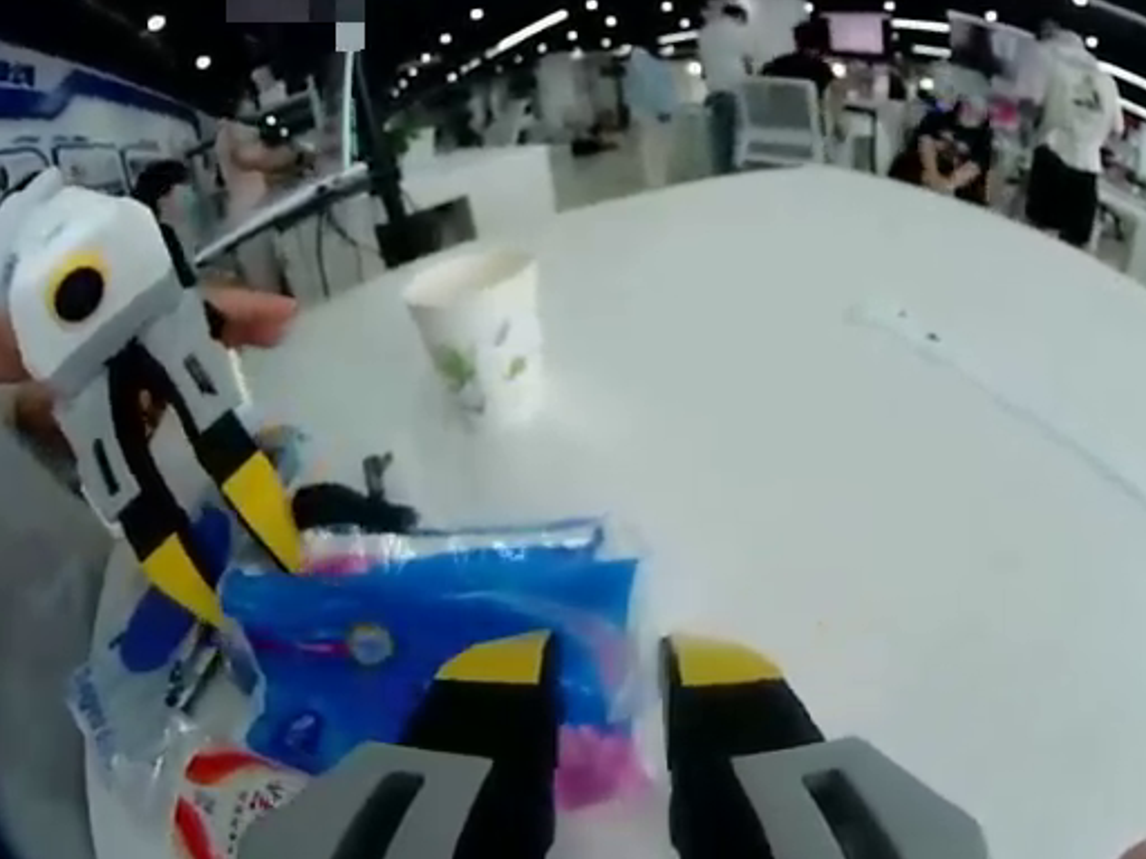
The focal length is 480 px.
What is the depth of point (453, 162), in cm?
192.1
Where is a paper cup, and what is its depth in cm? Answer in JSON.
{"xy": [473, 305], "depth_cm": 19.8}
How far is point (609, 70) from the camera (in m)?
3.762
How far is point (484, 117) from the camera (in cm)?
379.1
